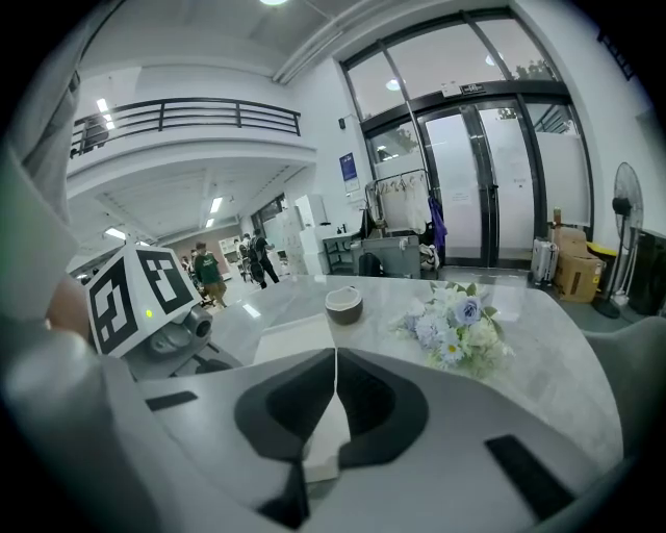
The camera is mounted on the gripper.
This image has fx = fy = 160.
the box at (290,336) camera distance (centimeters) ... 27.7
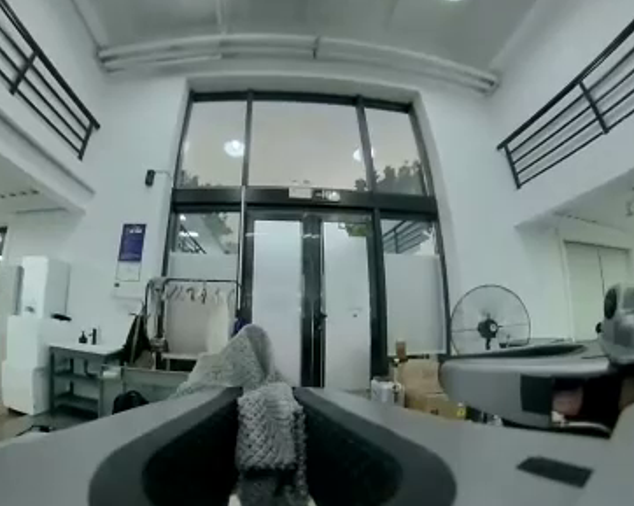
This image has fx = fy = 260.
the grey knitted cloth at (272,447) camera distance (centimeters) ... 8.6
